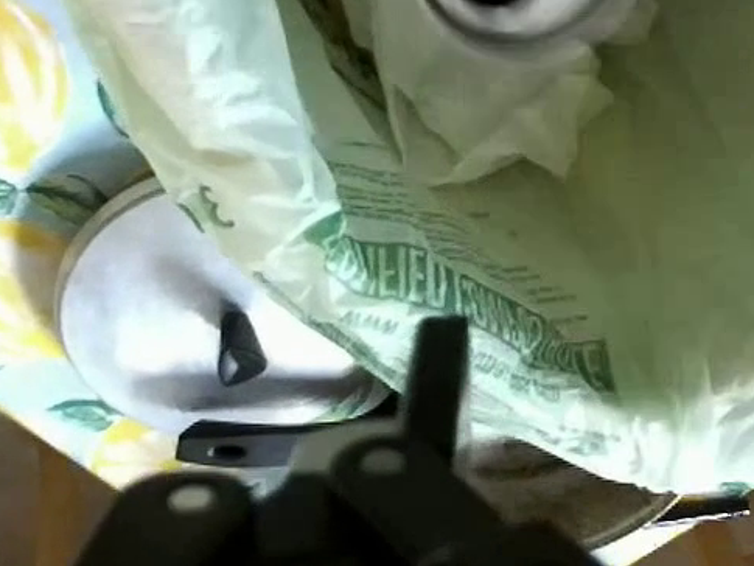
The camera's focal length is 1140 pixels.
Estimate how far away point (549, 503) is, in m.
0.61
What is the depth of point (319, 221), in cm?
28.0
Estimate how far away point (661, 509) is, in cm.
59.2
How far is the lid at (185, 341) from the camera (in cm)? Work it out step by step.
True span ≈ 12.4 cm
Opposite edges: (73, 241), (277, 424)
Span in pixels = √((277 - 73)² + (424 - 241)²) = 274 px
Distance = focal length × true span / span in pixels = 1140 × 12.4 / 274 = 51.6 cm
